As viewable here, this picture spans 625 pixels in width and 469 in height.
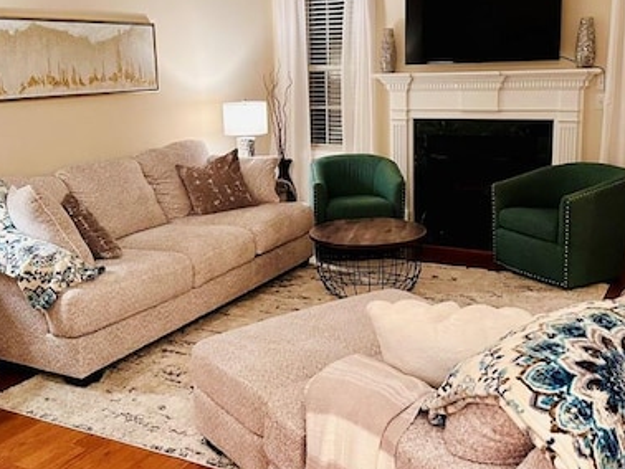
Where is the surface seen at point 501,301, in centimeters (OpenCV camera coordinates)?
(115, 40, 450)

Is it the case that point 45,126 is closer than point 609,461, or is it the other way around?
point 609,461

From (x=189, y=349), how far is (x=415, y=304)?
2.08 metres

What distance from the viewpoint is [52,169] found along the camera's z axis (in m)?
4.52

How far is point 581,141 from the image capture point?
537 cm

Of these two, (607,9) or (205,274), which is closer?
(205,274)

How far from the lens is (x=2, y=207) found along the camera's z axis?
12.0ft

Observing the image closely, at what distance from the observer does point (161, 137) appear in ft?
17.6

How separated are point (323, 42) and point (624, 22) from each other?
8.12 feet

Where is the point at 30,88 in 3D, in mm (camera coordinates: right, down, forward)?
(-1675, -869, 4295)

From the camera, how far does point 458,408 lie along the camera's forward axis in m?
1.72

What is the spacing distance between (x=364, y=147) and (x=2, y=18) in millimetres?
3091

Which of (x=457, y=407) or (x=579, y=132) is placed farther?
(x=579, y=132)

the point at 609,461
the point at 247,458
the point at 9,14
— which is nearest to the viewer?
the point at 609,461

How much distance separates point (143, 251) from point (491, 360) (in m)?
2.82

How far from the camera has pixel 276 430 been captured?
87.4 inches

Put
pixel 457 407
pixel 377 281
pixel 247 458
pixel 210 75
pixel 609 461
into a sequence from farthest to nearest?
pixel 210 75
pixel 377 281
pixel 247 458
pixel 457 407
pixel 609 461

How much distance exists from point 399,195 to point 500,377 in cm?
379

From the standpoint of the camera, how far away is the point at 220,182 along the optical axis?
5026 millimetres

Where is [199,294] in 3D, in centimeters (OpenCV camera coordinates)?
(-64, 34, 416)

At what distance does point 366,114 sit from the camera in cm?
613

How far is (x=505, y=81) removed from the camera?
18.0ft

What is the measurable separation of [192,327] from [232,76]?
8.54 feet
